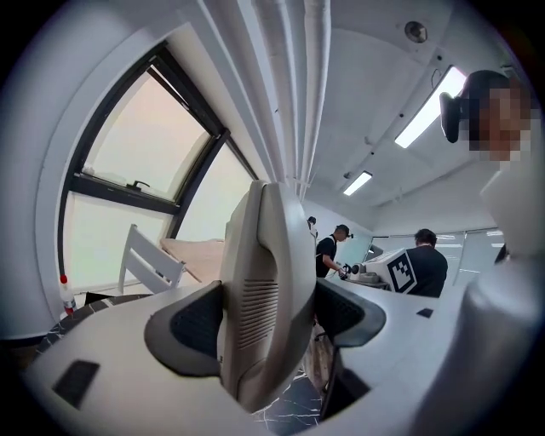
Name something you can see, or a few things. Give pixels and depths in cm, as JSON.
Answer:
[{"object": "handset", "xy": [266, 293], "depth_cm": 9.9}]

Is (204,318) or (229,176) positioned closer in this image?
(204,318)

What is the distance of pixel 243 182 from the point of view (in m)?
2.00

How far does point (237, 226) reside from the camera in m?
0.11

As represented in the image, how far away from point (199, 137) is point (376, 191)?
14.645ft

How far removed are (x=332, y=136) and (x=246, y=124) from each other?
2.20 metres

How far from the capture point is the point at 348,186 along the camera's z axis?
2934 mm

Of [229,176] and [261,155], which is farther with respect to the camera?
[229,176]

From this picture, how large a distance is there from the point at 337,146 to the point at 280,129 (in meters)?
2.04

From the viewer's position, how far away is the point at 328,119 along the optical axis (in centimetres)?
192.9

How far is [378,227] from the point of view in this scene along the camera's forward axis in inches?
140.41

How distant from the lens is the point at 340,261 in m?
3.78

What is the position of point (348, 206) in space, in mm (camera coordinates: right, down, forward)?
(2686, -386, 3974)

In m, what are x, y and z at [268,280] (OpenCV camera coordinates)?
(-0.001, 0.053, 0.102)

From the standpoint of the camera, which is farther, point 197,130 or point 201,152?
point 201,152

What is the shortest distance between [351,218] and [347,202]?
567mm

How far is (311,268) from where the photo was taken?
3.76 inches

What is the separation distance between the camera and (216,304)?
90 mm
